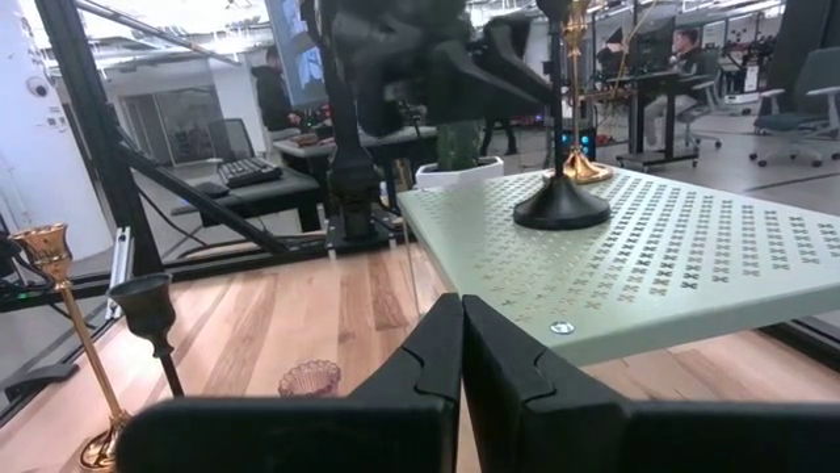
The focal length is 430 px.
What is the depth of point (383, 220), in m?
0.80
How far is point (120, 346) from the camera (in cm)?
52.2
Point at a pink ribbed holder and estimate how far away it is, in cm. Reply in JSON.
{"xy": [310, 381], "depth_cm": 26.3}
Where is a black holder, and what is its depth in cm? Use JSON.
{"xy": [141, 294], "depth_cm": 23.6}
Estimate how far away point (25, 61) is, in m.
3.02
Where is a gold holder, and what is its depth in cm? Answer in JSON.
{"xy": [42, 242], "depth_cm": 28.7}
